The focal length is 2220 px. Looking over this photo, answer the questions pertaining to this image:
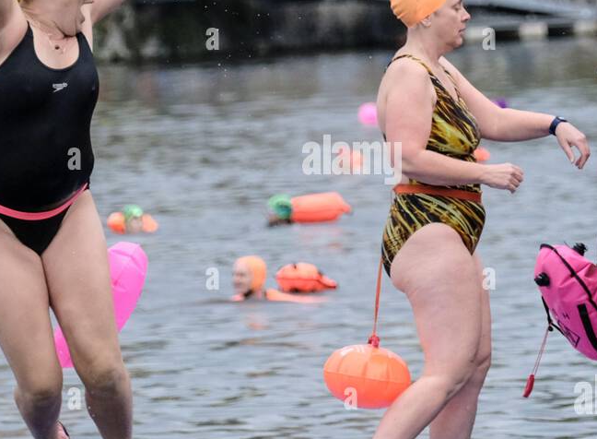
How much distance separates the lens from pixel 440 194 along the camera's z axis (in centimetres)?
801

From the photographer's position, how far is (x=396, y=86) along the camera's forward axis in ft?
26.2

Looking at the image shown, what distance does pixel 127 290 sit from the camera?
8.79m

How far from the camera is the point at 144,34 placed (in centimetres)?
6130

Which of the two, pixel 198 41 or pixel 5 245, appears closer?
pixel 5 245

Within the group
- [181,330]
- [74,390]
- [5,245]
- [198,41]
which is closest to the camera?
[5,245]

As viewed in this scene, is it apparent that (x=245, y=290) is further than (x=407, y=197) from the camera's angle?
Yes

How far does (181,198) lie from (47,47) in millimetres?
19056

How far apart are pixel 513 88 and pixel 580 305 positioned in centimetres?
3501

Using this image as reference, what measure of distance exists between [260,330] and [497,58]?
131 feet

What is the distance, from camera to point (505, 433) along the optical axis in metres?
11.6

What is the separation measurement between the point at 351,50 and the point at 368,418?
170ft

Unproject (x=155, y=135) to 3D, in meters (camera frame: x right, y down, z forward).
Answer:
(-2.37, -1.39, 36.75)

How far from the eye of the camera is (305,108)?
1624 inches

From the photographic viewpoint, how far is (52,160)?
7.36 meters

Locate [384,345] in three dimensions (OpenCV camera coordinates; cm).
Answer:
(57, 84, 1479)

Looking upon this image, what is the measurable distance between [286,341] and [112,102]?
30.7m

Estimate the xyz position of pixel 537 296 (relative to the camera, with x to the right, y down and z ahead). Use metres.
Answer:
(1.84, 0.59, 17.01)

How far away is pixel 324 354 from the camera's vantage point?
1465 cm

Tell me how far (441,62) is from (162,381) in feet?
19.6

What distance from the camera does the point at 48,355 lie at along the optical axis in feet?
24.6

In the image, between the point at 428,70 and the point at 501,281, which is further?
the point at 501,281

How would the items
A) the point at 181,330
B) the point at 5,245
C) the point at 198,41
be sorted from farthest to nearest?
1. the point at 198,41
2. the point at 181,330
3. the point at 5,245
